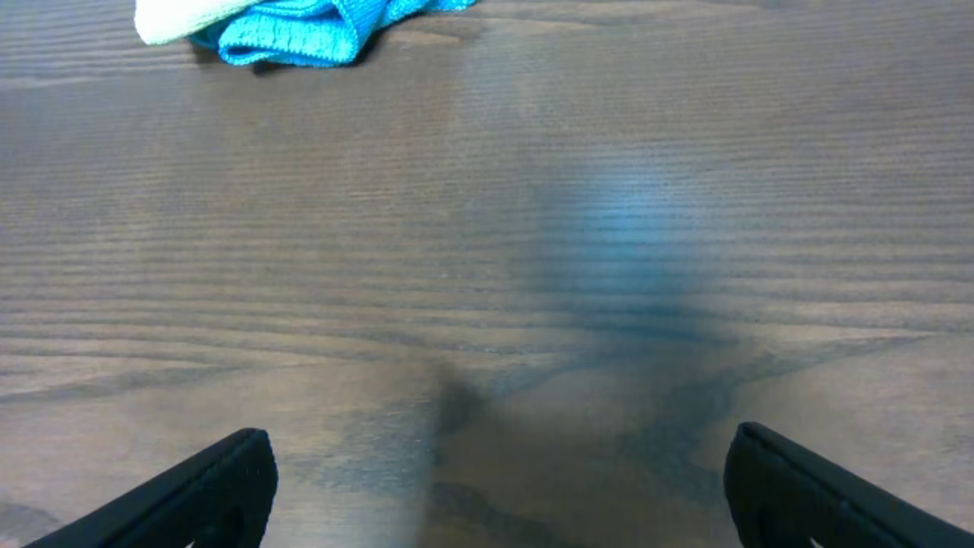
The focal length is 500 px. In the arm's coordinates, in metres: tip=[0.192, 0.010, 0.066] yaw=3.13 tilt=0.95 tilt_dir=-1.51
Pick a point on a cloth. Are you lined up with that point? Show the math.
Cloth: pixel (309, 32)
Where the gripper would land if lowered straight down: (511, 487)
Offset right in the image ≈ -0.101 m
Offset up in the image ≈ 0.215 m
Image right, in the arm's axes = (cos(yaw), sin(yaw)) = (cos(3.13), sin(3.13)) = (-1.000, 0.012)
Image up, in the arm's axes = (-sin(yaw), cos(yaw)) = (-0.012, -1.000)
Move = offset right · image right + offset up · image up = -0.101 · (-1.000, 0.012) + 0.215 · (-0.012, -1.000) = (0.098, -0.216) m
Goal = tip + move = (0.192, 0.010) + (0.098, -0.216) = (0.290, -0.206) m
Distance to move = √(0.098² + (-0.216)²) = 0.237 m
Lined up (within 0.02 m)? 0.237 ≥ 0.02, so no
